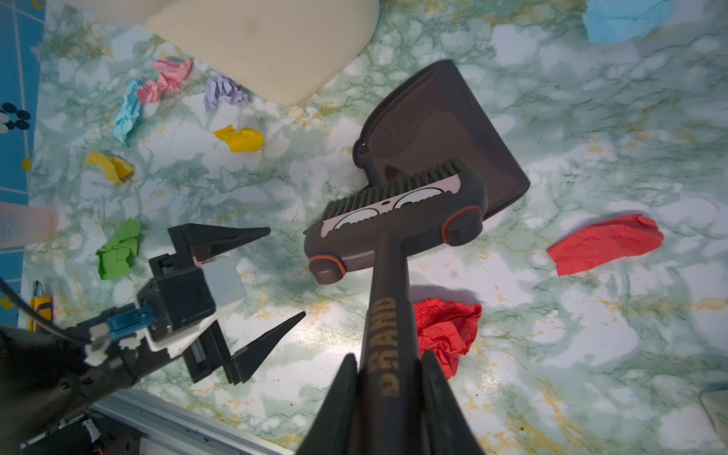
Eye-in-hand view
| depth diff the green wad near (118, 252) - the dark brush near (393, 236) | 23.3 cm |
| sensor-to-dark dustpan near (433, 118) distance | 28.7 cm |
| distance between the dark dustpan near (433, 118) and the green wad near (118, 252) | 50.5 cm |
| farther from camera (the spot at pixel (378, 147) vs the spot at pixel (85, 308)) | the spot at pixel (85, 308) |
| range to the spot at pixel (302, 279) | 32.6 cm |
